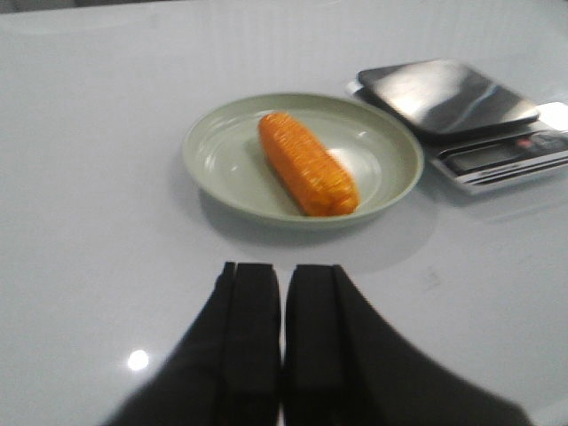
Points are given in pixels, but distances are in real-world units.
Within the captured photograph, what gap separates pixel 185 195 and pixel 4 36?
456 mm

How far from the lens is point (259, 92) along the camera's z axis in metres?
0.50

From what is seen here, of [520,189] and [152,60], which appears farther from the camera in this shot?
[152,60]

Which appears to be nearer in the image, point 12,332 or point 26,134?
point 12,332

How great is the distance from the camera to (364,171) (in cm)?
37.6

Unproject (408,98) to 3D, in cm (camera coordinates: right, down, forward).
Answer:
(11.9, -9.0, 41.9)

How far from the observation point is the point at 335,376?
0.08 m

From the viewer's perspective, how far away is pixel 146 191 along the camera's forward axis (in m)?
0.36

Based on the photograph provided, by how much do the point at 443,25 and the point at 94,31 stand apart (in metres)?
0.53

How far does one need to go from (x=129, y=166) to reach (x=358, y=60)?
342mm

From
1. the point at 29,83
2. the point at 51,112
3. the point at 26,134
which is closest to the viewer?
the point at 26,134

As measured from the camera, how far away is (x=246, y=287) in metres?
0.10

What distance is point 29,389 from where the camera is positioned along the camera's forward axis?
0.23m

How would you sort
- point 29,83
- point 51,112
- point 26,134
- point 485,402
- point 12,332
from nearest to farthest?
point 485,402 < point 12,332 < point 26,134 < point 51,112 < point 29,83

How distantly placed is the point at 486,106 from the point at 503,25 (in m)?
0.38

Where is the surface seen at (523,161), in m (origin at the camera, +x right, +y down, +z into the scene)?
(0.199, -0.027, 0.367)

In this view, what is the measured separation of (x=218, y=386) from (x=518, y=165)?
36.2cm

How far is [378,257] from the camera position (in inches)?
12.15

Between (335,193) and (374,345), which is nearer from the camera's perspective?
(374,345)

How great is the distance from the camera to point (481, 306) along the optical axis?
0.28 m

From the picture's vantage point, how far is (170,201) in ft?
1.14

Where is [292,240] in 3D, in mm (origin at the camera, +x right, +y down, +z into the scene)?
(6, 35, 317)
